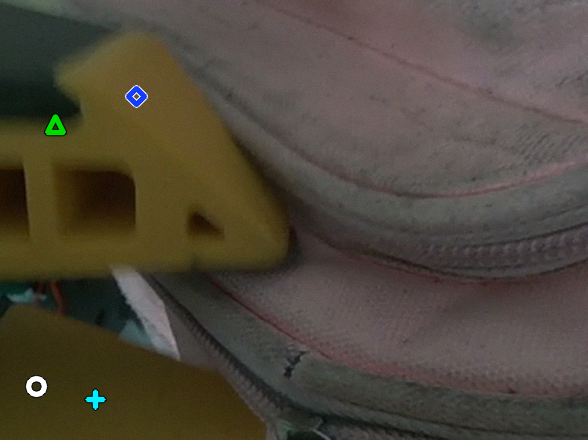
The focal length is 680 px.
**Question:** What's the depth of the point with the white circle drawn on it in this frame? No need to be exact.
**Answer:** Approx. 5 in

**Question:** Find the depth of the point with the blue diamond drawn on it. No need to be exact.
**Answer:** Approx. 3 in

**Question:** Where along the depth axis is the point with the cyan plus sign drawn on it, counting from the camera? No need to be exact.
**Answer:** Approx. 5 in

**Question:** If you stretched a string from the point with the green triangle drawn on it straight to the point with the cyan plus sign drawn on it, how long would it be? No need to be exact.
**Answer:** Approx. 2 in

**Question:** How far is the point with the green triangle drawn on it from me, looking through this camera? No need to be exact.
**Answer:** Approx. 3 in

